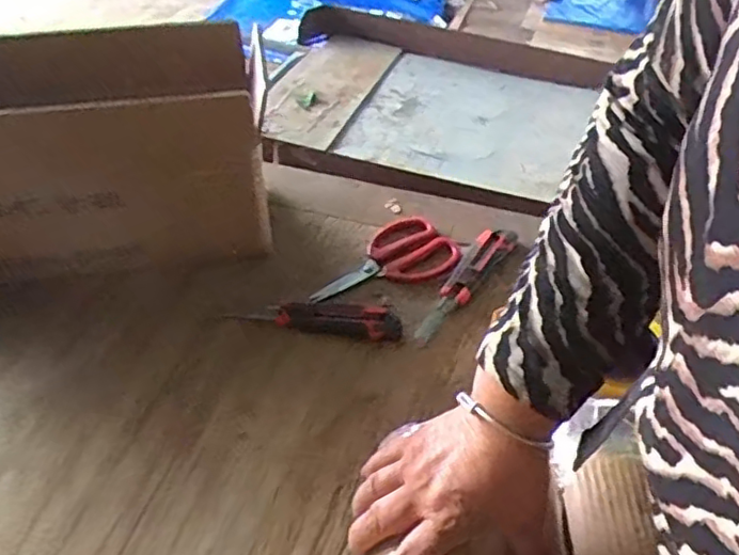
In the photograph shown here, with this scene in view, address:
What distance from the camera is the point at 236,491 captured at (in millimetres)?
590

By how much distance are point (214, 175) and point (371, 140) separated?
0.692m

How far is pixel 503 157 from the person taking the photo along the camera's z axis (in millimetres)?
1342

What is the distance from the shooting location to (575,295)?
1.281 ft

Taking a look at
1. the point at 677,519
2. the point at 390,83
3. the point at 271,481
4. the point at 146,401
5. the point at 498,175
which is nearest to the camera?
the point at 677,519

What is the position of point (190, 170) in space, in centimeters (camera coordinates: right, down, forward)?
(-18.1, -10.8, 66.9)

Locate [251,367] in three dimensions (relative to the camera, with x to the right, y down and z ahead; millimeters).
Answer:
(-122, 93, 685)

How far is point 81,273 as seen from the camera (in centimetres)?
72.9

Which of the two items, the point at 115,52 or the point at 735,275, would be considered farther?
the point at 115,52

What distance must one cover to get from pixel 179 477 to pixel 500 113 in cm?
109.5

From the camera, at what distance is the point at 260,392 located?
0.667 metres

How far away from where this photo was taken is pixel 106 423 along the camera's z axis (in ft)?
2.112

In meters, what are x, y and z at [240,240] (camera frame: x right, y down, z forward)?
(-0.150, -0.043, 0.774)

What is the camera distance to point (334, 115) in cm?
139.1

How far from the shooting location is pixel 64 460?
1.989 feet

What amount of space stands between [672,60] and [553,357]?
176mm

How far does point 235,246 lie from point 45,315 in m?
0.215

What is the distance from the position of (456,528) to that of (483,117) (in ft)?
3.642

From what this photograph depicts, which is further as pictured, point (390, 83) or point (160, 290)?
point (390, 83)

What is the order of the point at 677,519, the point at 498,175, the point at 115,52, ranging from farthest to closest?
the point at 498,175, the point at 115,52, the point at 677,519

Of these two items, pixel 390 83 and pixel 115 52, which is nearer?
pixel 115 52

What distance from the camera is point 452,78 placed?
1.586 metres

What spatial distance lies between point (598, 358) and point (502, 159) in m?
0.990
